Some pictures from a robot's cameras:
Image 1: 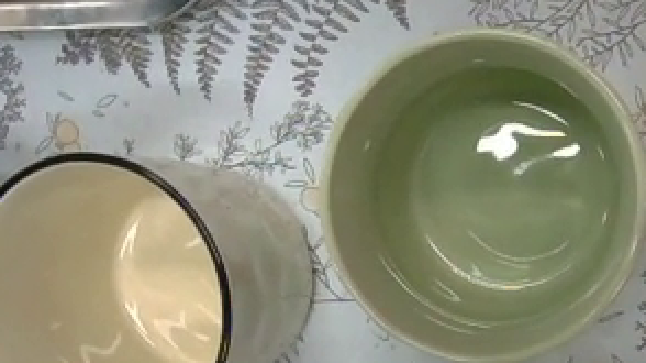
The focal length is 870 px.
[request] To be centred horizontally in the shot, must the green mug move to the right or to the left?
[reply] left
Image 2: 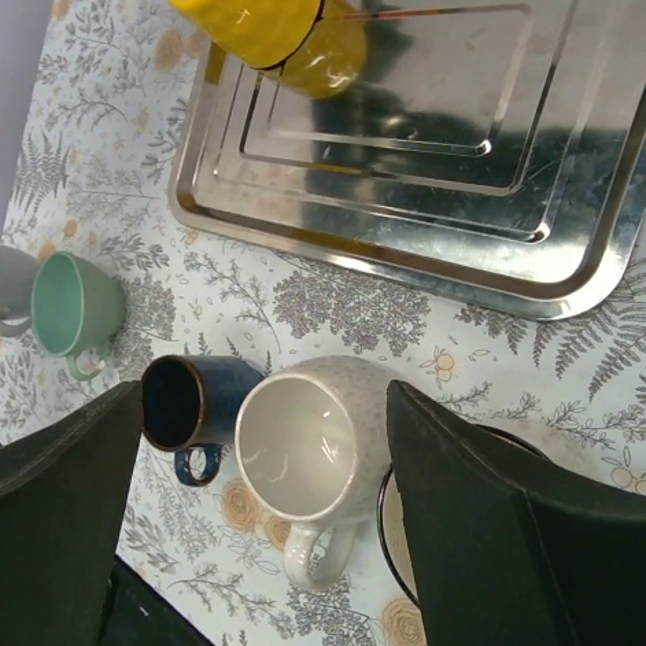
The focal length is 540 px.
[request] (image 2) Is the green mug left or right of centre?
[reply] left
